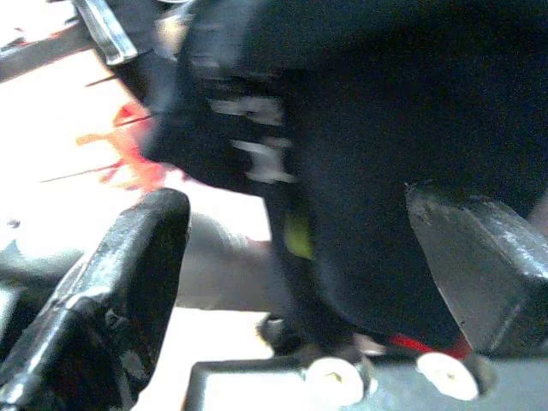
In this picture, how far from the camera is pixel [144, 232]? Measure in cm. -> 6.9 cm.
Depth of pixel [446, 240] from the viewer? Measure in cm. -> 7.8 cm.
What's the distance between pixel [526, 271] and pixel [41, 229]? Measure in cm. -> 28.6 cm.
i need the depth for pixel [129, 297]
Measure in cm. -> 6.0 cm.
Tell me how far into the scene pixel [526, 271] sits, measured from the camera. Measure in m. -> 0.059 m.
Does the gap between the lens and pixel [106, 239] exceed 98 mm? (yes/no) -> No.
